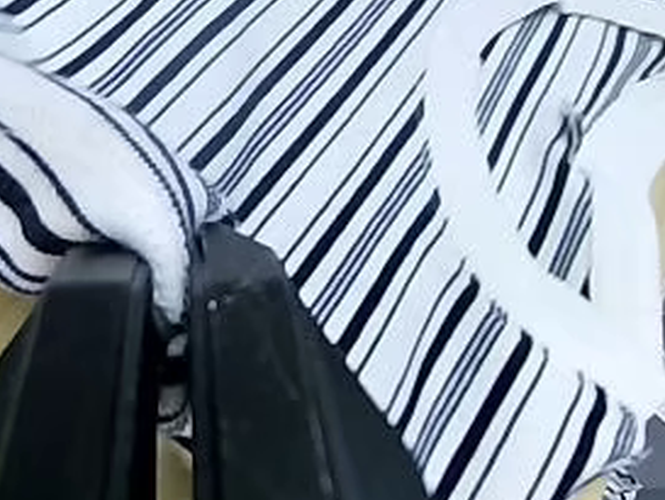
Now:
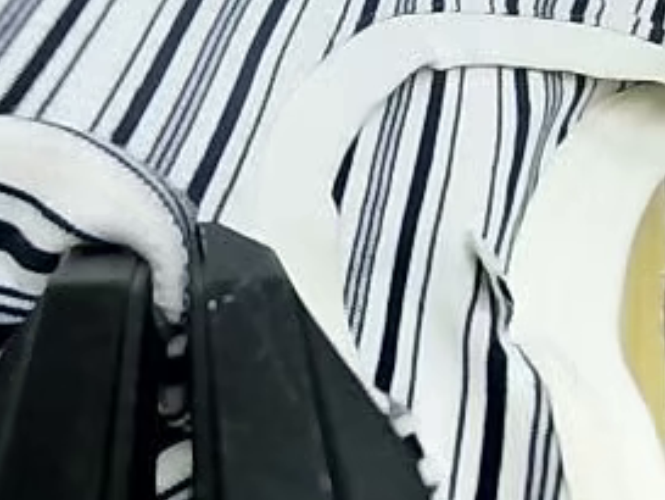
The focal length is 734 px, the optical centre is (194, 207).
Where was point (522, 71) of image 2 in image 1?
[624, 29]
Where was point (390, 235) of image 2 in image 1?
[510, 93]
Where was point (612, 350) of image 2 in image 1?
[643, 191]
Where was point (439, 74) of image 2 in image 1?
[563, 16]
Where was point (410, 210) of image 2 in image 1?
[527, 83]
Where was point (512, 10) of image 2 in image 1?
out of view
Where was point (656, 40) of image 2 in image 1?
out of view
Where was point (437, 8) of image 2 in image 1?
out of view
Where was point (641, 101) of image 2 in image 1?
out of view
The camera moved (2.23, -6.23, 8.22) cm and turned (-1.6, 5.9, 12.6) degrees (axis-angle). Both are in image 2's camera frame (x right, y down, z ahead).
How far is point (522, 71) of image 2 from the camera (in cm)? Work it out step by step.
Match in image 1: (624, 29)
Lens distortion: small
Corrected for the turn = (624, 29) rotated by (1.6, -5.9, -12.6) degrees = (483, -61)
Parallax in y = -61 - 71 = -132 px
Pixels from centre = -61 - 207 = -268 px
Depth = (focal length * move down - pixels from centre * move ahead) / parallax = (734 * (-6.23) - (-268) * 8.22) / (-132) = (-4572.82 - (-2202.96)) / (-132) = -2369.86 / (-132) = 18.0 cm
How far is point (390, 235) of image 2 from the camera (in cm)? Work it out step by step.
Match in image 1: (510, 93)
Lens distortion: small
Corrected for the turn = (510, 93) rotated by (1.6, -5.9, -12.6) degrees = (393, 20)
Parallax in y = 20 - 235 = -215 px
Pixels from centre = 20 - 207 = -187 px
Depth = (focal length * move down - pixels from centre * move ahead) / parallax = (734 * (-6.23) - (-187) * 8.22) / (-215) = (-4572.82 - (-1537.14)) / (-215) = -3035.68 / (-215) = 14.1 cm
